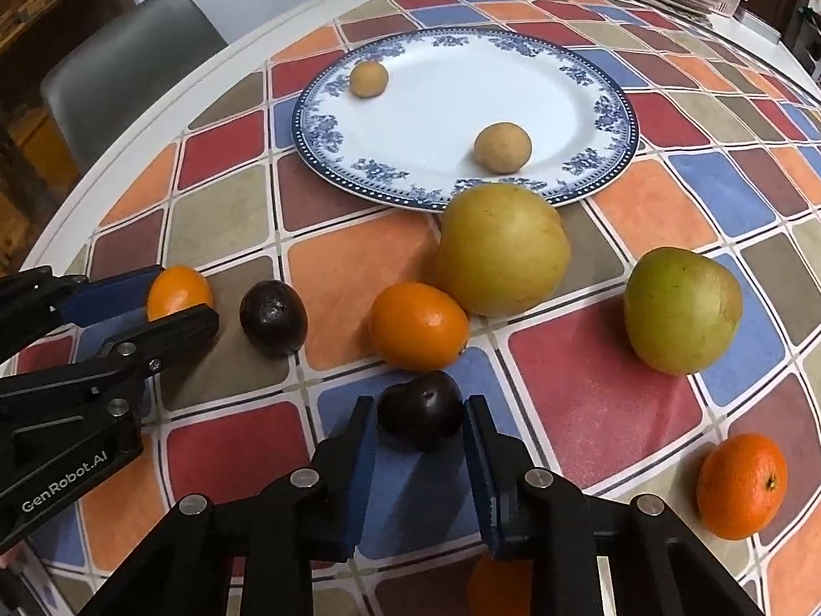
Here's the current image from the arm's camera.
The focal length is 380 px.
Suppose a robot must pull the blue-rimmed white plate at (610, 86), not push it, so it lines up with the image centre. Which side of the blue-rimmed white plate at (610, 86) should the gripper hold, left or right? Left
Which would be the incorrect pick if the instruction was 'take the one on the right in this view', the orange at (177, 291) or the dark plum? The orange
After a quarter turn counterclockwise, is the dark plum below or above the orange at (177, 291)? Above
